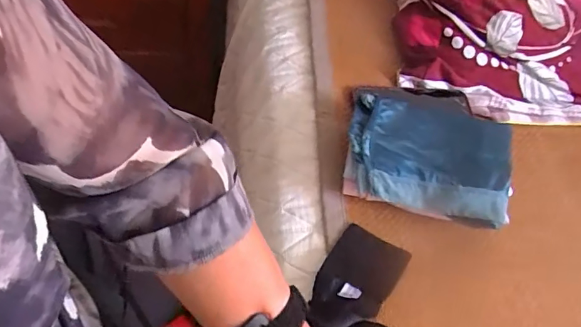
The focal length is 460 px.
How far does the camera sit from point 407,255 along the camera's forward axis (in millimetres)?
483

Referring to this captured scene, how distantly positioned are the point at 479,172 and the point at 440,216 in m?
0.063

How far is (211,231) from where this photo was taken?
0.878 feet

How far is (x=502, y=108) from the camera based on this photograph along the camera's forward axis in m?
0.625

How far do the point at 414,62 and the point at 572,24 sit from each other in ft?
0.758

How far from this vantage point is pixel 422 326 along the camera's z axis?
44.0cm

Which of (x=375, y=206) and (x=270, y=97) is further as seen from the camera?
(x=270, y=97)

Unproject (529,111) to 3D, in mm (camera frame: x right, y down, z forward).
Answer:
(326, -71, 629)

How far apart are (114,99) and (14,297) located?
107 millimetres

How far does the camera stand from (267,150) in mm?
583

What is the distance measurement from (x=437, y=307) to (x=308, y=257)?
0.137 meters

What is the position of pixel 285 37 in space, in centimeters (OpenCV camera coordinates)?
(-0.7, -17.7, 64.8)

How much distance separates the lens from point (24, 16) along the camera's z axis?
0.590 feet

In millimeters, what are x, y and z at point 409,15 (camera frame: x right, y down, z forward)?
(166, -206, 641)

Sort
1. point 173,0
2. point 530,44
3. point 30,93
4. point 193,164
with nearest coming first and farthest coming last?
point 30,93, point 193,164, point 530,44, point 173,0

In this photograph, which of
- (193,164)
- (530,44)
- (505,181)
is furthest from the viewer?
(530,44)

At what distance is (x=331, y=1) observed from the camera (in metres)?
0.708

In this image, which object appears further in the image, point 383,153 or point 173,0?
point 173,0

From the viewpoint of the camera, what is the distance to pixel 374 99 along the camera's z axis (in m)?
0.538

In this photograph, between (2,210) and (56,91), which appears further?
(56,91)

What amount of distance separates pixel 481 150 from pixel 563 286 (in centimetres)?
16.5

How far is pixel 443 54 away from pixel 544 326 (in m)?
0.352

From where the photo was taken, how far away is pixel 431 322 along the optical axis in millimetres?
443
